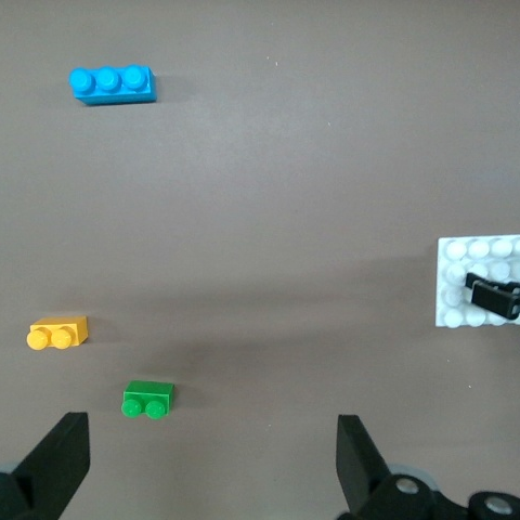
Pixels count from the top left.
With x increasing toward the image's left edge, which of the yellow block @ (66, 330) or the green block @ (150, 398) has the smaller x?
The green block
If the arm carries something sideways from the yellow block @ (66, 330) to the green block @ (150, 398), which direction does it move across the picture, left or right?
Right
